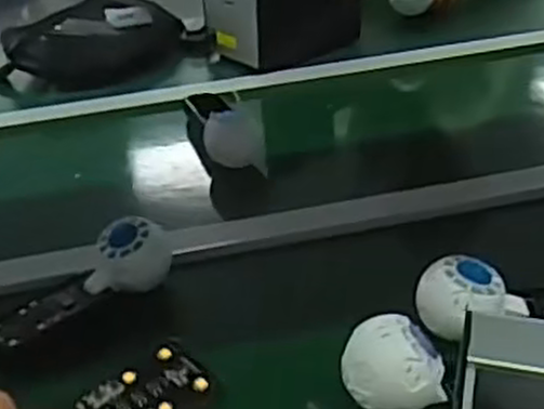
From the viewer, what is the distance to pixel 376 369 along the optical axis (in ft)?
1.711

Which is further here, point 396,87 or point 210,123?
point 396,87

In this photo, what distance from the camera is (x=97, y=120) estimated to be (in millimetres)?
1079

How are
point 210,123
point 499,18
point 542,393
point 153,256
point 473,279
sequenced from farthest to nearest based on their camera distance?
point 499,18 > point 210,123 > point 153,256 > point 473,279 > point 542,393

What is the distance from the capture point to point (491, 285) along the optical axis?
0.622 m

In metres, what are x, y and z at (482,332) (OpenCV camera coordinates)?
(0.104, 0.064, 0.415)

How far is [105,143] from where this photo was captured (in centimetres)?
102.8

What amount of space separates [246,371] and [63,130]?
487mm

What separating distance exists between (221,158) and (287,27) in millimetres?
298

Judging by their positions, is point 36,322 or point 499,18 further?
point 499,18

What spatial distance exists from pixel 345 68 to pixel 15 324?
0.663 meters

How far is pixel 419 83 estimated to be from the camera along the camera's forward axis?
1.354m

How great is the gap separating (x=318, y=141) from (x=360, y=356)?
0.659 metres

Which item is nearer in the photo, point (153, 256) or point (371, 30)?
point (153, 256)

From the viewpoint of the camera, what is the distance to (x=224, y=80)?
1.130 meters

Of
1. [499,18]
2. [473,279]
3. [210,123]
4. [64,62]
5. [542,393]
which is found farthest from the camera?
[499,18]

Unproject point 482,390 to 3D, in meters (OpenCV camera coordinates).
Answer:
(0.107, 0.094, 0.424)

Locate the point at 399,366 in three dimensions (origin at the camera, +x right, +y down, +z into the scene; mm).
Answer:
(79, 101, 518)

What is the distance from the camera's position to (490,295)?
0.615 meters

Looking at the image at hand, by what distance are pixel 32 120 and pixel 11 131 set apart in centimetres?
3.9

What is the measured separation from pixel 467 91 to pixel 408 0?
43.5 centimetres

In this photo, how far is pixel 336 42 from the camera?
3.887 feet

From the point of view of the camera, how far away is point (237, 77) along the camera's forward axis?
1132 millimetres
